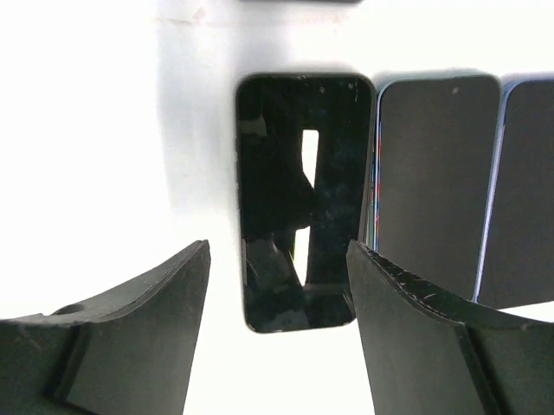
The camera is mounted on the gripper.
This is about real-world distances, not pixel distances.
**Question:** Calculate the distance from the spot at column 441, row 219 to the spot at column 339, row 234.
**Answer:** That's roughly 0.062 m.

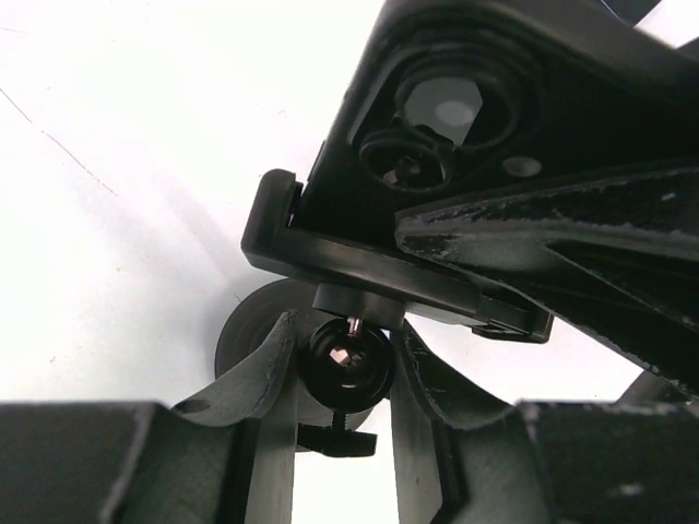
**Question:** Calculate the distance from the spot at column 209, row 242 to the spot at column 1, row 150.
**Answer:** That's roughly 0.145 m.

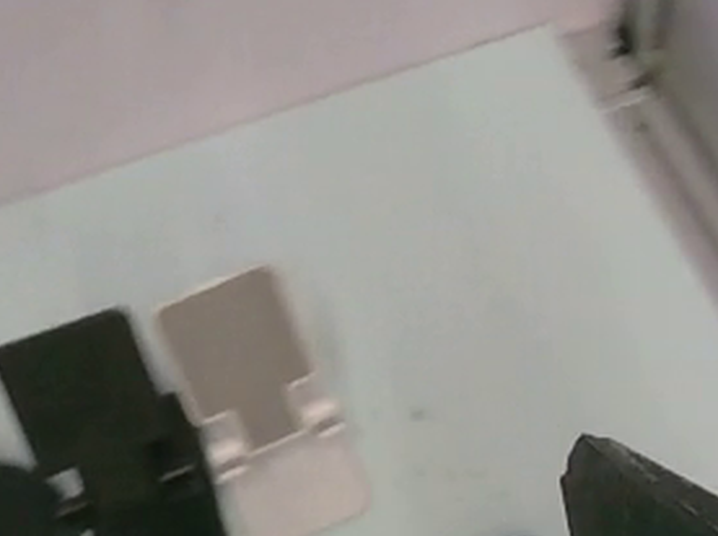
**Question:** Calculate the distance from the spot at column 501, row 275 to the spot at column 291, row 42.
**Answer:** That's roughly 0.196 m.

